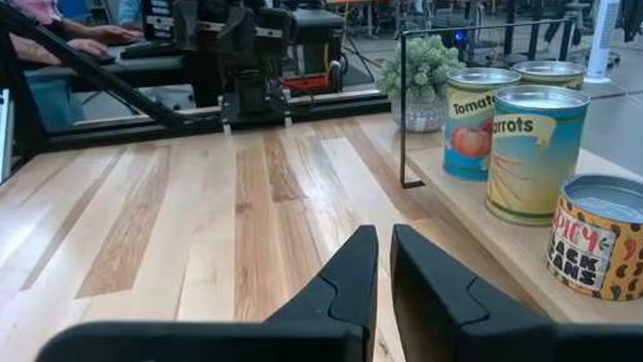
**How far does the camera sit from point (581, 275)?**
approx. 0.247 m

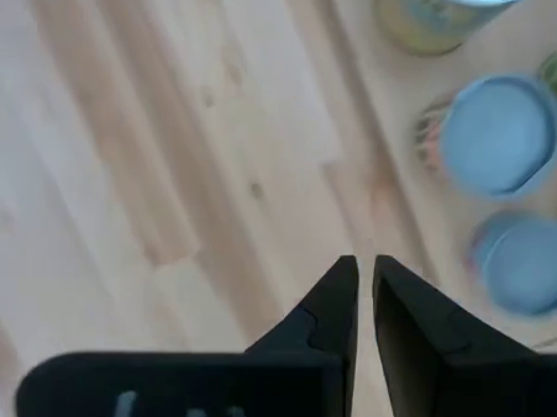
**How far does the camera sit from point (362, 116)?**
approx. 0.301 m

